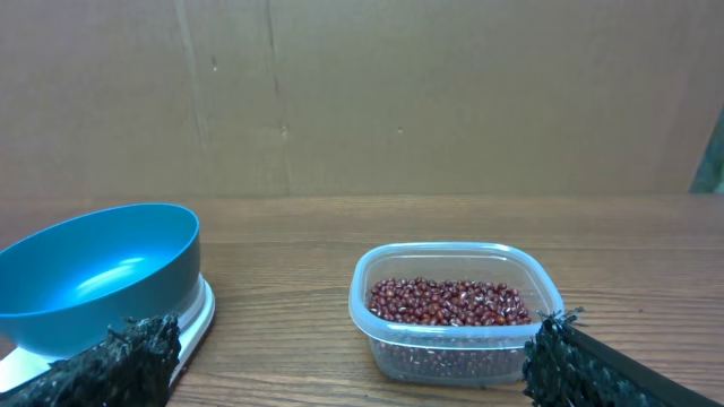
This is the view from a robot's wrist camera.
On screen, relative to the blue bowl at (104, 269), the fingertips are lower.
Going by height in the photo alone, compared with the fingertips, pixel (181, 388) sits lower.
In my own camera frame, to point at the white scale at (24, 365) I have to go down.
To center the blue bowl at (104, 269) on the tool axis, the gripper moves 26.2 centimeters to the left and 14.7 centimeters down.
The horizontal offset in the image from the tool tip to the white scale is 27.9 centimeters to the left.
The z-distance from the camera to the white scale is 30.3 centimeters.
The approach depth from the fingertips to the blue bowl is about 23.7 centimeters.
